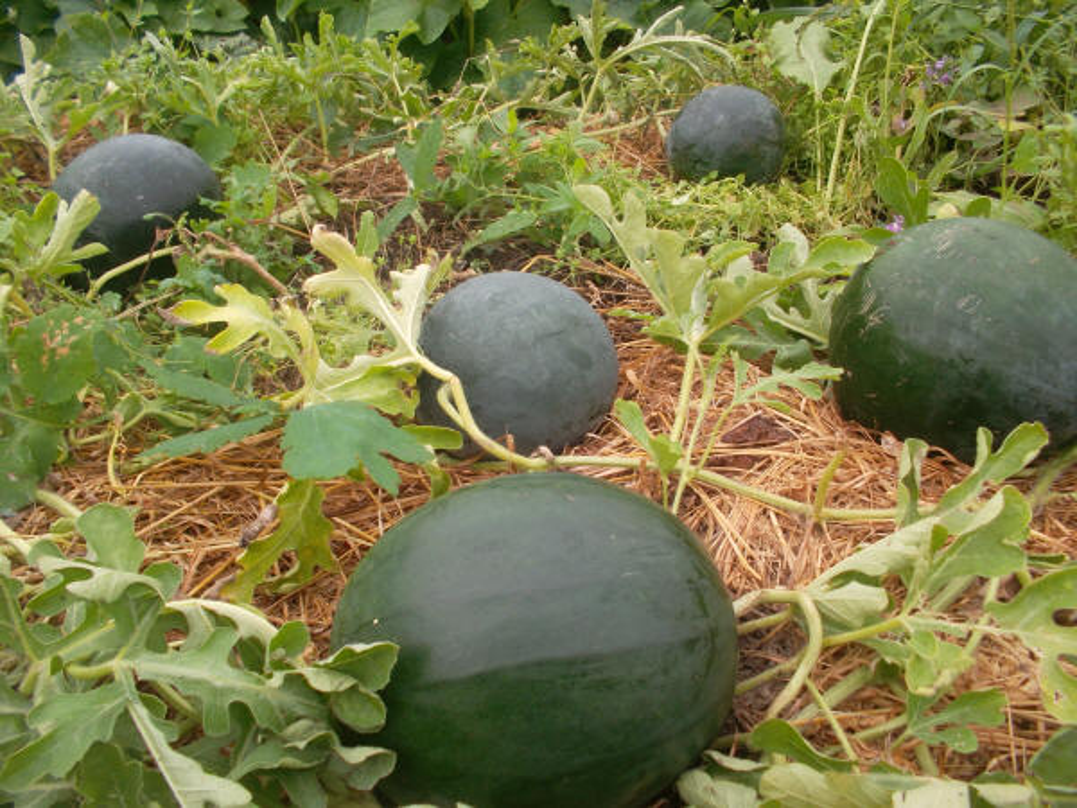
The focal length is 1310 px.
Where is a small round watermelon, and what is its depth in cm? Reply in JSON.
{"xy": [521, 358], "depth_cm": 125.5}
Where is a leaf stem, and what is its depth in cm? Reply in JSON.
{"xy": [796, 661], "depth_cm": 103.0}
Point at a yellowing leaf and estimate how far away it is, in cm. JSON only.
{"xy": [288, 537], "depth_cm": 110.4}
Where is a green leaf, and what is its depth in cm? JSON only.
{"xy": [219, 683], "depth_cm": 90.0}
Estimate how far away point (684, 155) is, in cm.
186.9
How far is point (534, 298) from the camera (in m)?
1.289
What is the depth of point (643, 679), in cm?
92.1
